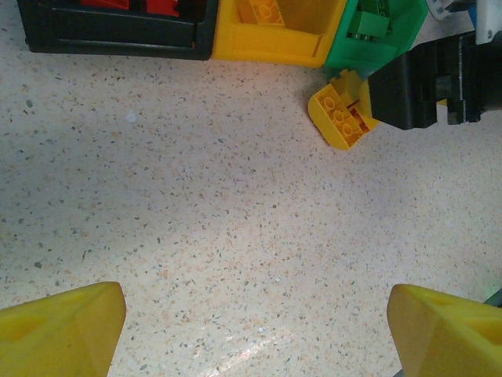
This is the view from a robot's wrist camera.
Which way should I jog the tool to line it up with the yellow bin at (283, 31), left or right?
right

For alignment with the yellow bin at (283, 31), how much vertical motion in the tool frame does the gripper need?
0.074 m up

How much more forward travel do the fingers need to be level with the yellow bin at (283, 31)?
~0.227 m

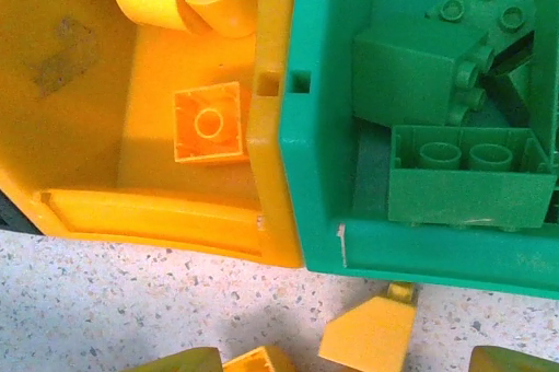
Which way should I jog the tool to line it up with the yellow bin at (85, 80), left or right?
left

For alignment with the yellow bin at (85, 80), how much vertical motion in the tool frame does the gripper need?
0.040 m up

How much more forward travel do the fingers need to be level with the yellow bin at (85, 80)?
~0.127 m

